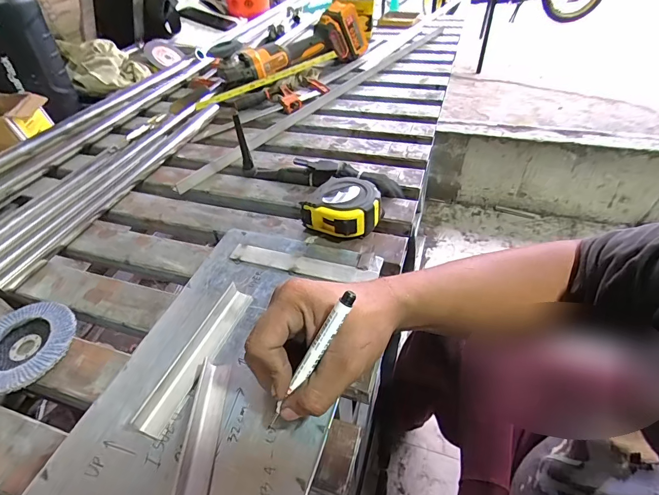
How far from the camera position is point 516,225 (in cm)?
157.0

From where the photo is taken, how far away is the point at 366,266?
40.7cm

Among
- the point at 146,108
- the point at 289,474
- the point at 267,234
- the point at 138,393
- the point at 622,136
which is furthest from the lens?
the point at 622,136

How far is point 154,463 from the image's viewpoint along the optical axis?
10.99 inches

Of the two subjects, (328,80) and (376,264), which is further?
(328,80)

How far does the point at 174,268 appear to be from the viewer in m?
0.44

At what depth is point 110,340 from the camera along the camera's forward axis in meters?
0.37

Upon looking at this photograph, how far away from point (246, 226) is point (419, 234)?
4.256 ft

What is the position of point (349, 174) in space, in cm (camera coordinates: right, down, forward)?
(2.7, -10.2, 50.8)

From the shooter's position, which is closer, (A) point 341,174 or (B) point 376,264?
(B) point 376,264

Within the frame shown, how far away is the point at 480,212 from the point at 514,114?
48.0 cm

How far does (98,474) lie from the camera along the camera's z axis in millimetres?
276

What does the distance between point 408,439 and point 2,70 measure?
1.25 meters

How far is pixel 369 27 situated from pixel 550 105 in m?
1.19

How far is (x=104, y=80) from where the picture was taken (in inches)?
30.73

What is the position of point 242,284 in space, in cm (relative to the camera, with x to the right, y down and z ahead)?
(-9.7, 4.1, 40.4)

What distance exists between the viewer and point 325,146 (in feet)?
2.05

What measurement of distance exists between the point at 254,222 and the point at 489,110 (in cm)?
167.9

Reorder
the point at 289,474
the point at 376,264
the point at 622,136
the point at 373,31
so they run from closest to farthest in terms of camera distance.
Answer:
the point at 289,474 < the point at 376,264 < the point at 373,31 < the point at 622,136

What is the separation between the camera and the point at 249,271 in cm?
41.6

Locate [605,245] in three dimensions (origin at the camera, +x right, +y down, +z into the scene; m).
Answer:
(0.255, -0.002, 0.338)

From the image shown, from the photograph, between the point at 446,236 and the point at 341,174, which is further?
the point at 446,236

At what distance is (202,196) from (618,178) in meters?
1.51
